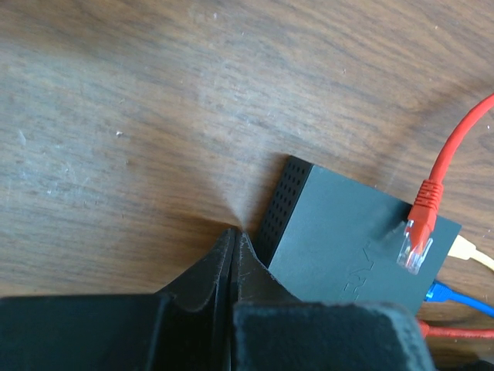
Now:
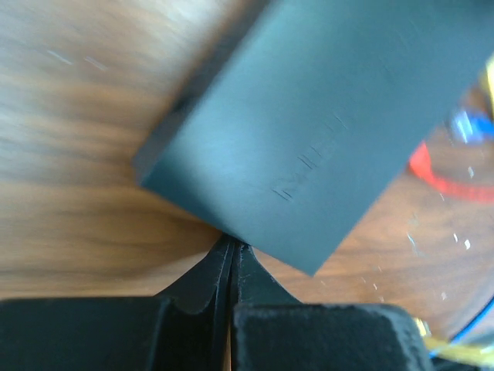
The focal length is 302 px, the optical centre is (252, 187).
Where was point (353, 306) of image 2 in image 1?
on the gripper
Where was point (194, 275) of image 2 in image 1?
on the gripper
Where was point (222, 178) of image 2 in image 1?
out of view
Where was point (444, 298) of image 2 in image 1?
out of view
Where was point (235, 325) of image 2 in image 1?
on the gripper
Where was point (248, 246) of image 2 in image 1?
on the gripper
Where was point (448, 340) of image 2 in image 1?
out of view
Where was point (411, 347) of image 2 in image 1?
on the gripper
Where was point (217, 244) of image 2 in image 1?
on the gripper
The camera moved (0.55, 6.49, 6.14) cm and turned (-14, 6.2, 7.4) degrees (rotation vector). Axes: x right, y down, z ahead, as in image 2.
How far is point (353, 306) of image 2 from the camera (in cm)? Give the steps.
Same point in image 1: it moves with the camera, so can't triangulate
Depth ~ 3.4 cm
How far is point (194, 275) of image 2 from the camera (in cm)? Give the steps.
Same point in image 1: it moves with the camera, so can't triangulate
Depth ~ 9.0 cm
